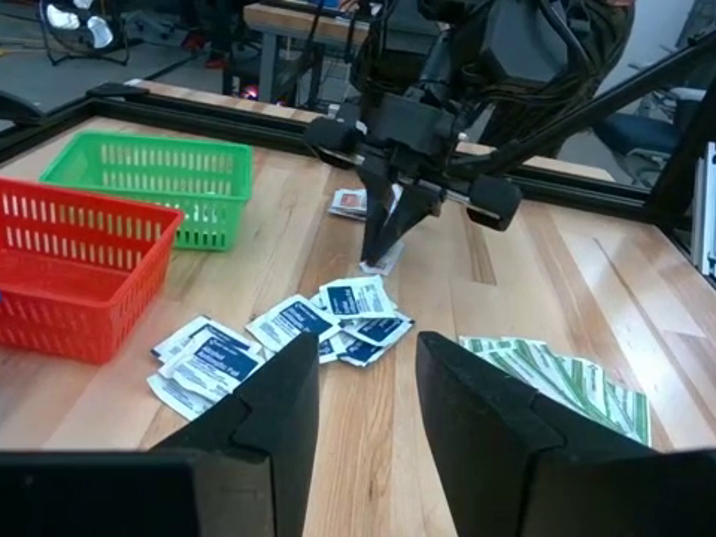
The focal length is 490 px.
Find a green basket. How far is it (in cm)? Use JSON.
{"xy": [182, 173], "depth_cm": 45.9}
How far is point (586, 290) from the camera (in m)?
0.443
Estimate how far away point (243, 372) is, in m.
0.296
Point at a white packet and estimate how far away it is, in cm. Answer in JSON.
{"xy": [291, 318], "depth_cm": 34.0}
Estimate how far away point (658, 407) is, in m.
0.327
